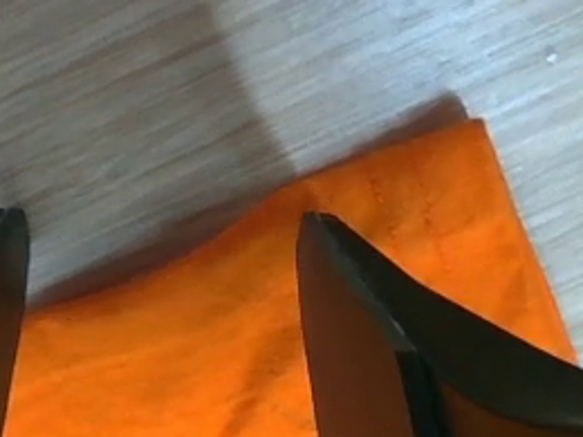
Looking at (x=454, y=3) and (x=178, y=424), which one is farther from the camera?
(x=178, y=424)

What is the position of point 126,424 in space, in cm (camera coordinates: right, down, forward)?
(-3.2, 3.9, 17.0)

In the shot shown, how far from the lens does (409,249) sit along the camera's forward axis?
0.161m

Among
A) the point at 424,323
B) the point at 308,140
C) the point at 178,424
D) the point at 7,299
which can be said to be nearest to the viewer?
the point at 424,323

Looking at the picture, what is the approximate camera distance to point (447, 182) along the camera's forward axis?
0.157 metres

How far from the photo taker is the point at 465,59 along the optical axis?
0.492 feet

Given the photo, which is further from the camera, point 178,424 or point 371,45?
point 178,424

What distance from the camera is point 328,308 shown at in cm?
12.3

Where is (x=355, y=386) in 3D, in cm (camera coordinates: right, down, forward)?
(0.7, 1.9, 10.7)

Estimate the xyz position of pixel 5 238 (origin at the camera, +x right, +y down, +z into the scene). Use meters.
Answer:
(-0.043, 0.003, 0.130)

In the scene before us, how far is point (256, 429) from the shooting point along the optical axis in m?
0.176

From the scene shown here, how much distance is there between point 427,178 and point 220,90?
39 millimetres

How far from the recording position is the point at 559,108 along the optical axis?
15.8 cm

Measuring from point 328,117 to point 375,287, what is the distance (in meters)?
0.048

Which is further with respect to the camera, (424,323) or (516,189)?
(516,189)

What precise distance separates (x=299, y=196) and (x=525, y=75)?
1.71 inches

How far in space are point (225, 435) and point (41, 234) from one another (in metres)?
0.056

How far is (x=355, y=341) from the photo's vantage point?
4.20 inches

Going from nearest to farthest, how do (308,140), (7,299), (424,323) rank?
(424,323)
(7,299)
(308,140)

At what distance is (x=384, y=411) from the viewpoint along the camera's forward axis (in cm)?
9.2

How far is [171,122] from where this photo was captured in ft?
0.475

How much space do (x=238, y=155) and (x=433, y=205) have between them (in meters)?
0.035

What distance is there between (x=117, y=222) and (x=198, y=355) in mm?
31
